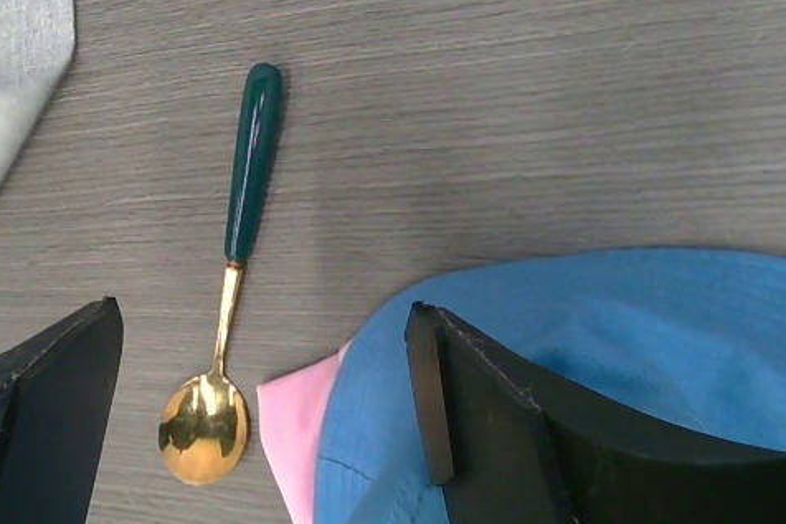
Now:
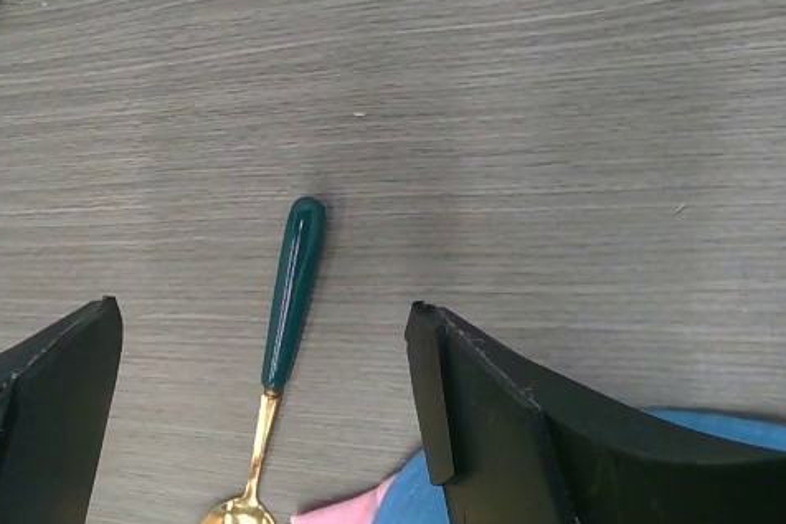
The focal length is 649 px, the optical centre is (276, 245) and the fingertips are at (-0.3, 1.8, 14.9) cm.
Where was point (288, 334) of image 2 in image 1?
[248, 204]
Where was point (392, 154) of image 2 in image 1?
[347, 18]
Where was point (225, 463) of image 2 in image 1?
[193, 342]
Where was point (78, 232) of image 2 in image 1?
[46, 124]
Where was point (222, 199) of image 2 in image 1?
[183, 78]
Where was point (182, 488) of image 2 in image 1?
[152, 370]
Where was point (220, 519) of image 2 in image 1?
[186, 392]
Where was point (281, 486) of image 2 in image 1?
[247, 360]
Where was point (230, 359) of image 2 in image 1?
[194, 237]
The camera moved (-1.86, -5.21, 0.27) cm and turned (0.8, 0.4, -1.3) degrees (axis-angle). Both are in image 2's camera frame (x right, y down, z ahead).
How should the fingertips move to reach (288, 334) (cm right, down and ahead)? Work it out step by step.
In image 1: (248, 204)
Lens distortion: small
Without the rotation = (248, 204) rotated by (-0.8, -0.4, 1.3) degrees = (244, 212)
Shift in y = 212 − 334 = -122 px
Pixels from centre = 212 − 245 = -33 px
Depth = (focal length × move down − pixels from centre × move ahead) ÷ shift = (649 × (-5.21) − (-33) × 0.27) ÷ (-122) = (-3381.29 − (-8.91)) ÷ (-122) = -3372.38 ÷ (-122) = 27.6 cm
Right of the camera = (x − centre x) × depth ÷ focal length = (288 − 276) × 27.6 ÷ 649 = 0.5 cm
Down from the camera = (y − centre y) × depth ÷ focal length = (334 − 245) × 27.6 ÷ 649 = 3.8 cm
From the fingertips = (right, down, depth) − fingertips = (0.5, 3.8, 27.6) − (-0.3, 1.8, 14.9) = (0.8, 2.0, 12.7) cm
Between the fingers? no
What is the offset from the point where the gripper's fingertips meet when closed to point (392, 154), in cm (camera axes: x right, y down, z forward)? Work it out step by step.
In image 1: (347, 18)
Lens distortion: small
Without the rotation = (347, 18) rotated by (-0.8, -0.4, 1.3) degrees = (347, 30)
Shift in y = 30 − 154 = -124 px
Pixels from centre = 30 − 245 = -215 px
Depth = (focal length × move down − pixels from centre × move ahead) ÷ shift = (649 × (-5.21) − (-215) × 0.27) ÷ (-124) = (-3381.29 − (-58.05)) ÷ (-124) = -3323.24 ÷ (-124) = 26.8 cm
Right of the camera = (x − centre x) × depth ÷ focal length = (392 − 276) × 26.8 ÷ 649 = 4.8 cm
Down from the camera = (y − centre y) × depth ÷ focal length = (154 − 245) × 26.8 ÷ 649 = -3.8 cm
From the fingertips = (right, down, depth) − fingertips = (4.8, -3.8, 26.8) − (-0.3, 1.8, 14.9) = (5.1, -5.6, 11.9) cm
Between the fingers? no
